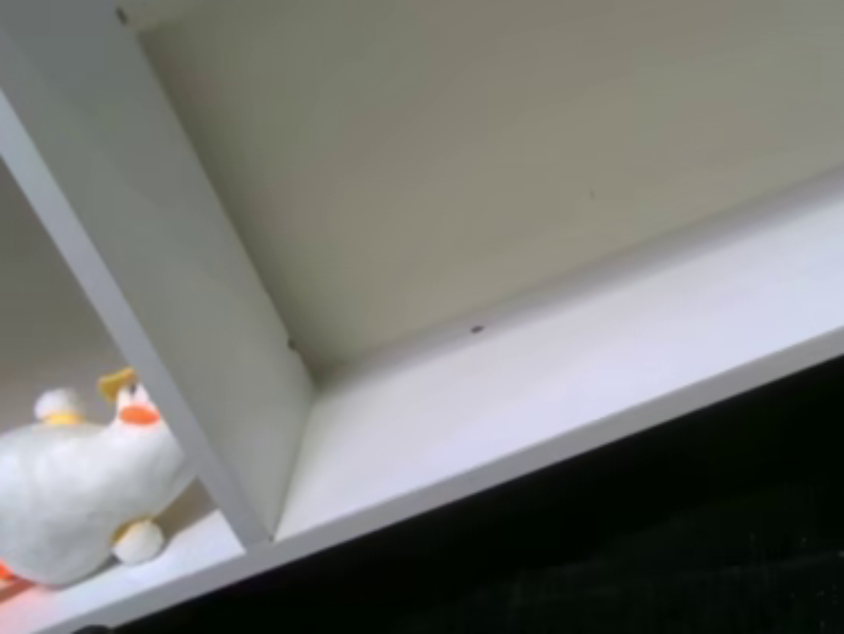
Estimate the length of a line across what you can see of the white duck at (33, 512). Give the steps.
Actual size ≈ 7.7 cm
Endpoints: (4, 433), (61, 585)
Size in the image = √((61 - 4)² + (585 - 433)²) = 162 px
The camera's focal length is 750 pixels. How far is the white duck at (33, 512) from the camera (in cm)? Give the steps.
Distance from the camera = focal length × actual size / size in the image = 750 × 7.7 / 162 = 35.6 cm
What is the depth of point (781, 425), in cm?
41.4
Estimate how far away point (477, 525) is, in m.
0.444
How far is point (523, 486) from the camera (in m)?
0.461
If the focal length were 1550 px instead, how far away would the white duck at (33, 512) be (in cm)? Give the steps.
Distance from the camera = focal length × actual size / size in the image = 1550 × 7.7 / 162 = 73.7 cm
